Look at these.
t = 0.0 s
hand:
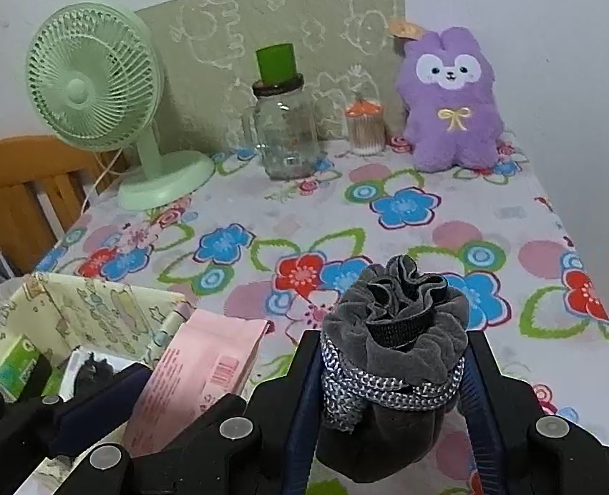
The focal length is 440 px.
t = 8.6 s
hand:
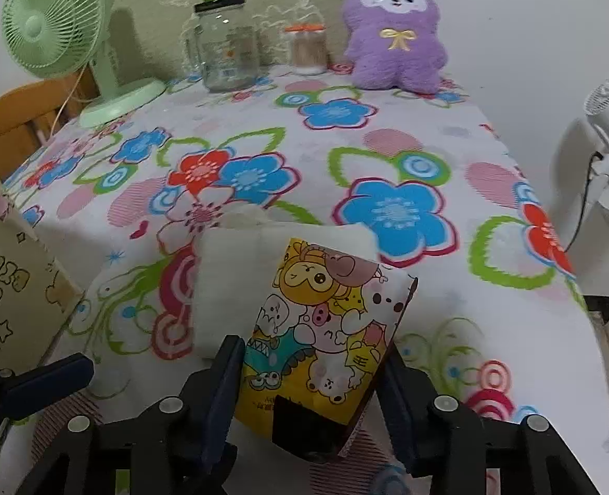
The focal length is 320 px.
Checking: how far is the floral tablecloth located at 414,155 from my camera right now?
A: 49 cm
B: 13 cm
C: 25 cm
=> C
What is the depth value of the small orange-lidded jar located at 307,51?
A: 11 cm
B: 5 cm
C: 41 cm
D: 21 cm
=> C
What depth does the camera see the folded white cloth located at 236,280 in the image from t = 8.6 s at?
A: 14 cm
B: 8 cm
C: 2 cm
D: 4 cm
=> A
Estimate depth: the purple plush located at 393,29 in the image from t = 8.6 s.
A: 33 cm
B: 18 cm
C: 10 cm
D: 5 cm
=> A
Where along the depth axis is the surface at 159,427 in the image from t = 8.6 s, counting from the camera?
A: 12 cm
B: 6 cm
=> B
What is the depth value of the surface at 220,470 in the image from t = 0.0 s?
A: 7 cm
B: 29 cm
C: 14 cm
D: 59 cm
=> A
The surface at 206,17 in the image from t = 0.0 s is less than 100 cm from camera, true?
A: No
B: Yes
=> B
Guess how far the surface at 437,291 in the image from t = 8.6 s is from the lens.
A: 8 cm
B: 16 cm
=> B
